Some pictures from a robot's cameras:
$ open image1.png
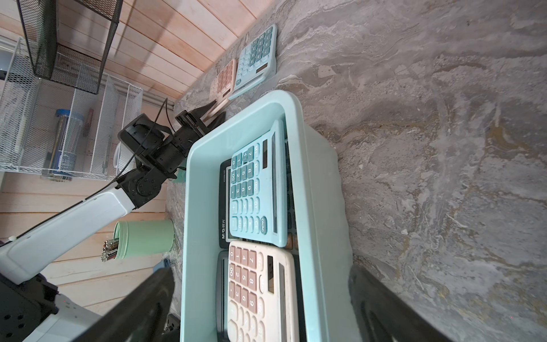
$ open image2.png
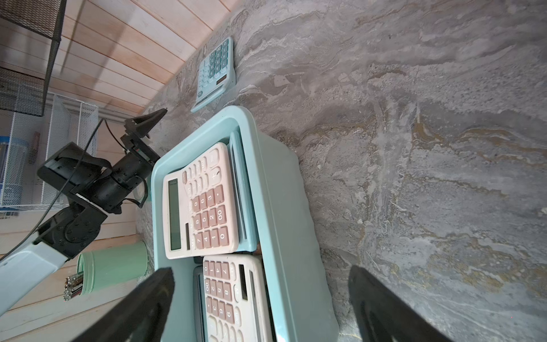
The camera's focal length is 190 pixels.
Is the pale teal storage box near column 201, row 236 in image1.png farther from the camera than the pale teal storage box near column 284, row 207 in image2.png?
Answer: yep
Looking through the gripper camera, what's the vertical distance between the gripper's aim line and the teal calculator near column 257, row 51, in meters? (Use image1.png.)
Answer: up 0.115 m
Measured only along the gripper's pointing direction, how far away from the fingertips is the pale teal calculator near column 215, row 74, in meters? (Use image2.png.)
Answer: 0.412 m
